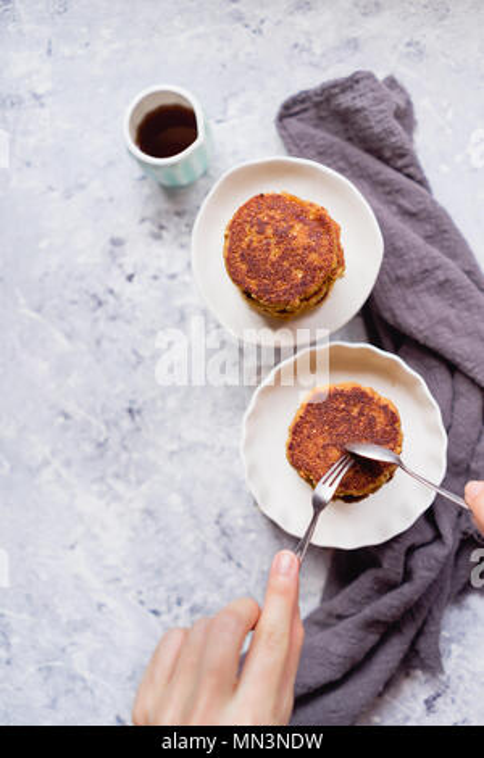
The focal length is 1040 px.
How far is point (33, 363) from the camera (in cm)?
92.2
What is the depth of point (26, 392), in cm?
92.2
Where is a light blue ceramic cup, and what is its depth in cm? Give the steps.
Pixel: (178, 162)
Edges: (149, 87), (186, 184)
Span in pixels = √((186 - 149)² + (184 - 87)²) = 104 px
Real span ≈ 8.5 cm
Distance from the camera = focal length × real span / span in pixels = 1040 × 8.5 / 104 = 85.0 cm
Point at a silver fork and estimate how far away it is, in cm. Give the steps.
Pixel: (323, 499)
Edges: (299, 560), (344, 455)
Span in pixels = √((344 - 299)² + (560 - 455)²) = 114 px
Real span ≈ 8.8 cm
Distance from the camera = focal length × real span / span in pixels = 1040 × 8.8 / 114 = 80.3 cm
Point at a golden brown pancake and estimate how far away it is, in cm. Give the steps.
Pixel: (283, 254)
Edges: (252, 197), (313, 307)
Span in pixels = √((313 - 252)² + (307 - 197)²) = 126 px
Real span ≈ 9.9 cm
Distance from the camera = focal length × real span / span in pixels = 1040 × 9.9 / 126 = 81.7 cm
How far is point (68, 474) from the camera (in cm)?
91.6
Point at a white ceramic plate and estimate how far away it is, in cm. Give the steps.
Pixel: (297, 491)
Edges: (246, 471), (442, 424)
Span in pixels = √((442 - 246)² + (471 - 424)²) = 202 px
Real span ≈ 16.4 cm
Distance from the camera = focal length × real span / span in pixels = 1040 × 16.4 / 202 = 84.4 cm
